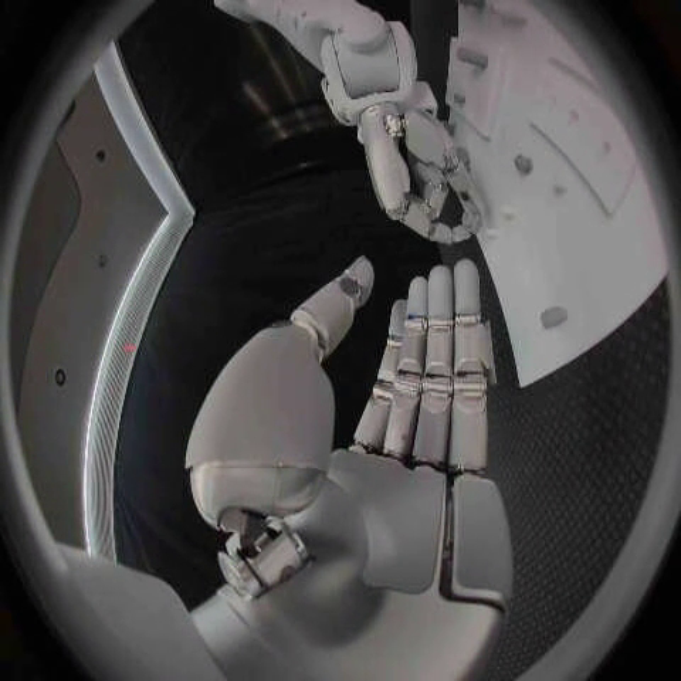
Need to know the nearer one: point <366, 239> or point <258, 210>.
Point <366, 239>.

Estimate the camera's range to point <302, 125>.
93.1 cm.

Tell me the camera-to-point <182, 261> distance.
106.4 cm.

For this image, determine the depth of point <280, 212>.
107.0 cm.

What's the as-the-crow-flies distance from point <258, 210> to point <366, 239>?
80.3 cm.

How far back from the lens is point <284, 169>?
115.3 cm.

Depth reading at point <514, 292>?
18.1 cm.

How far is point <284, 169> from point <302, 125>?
30.1 cm.

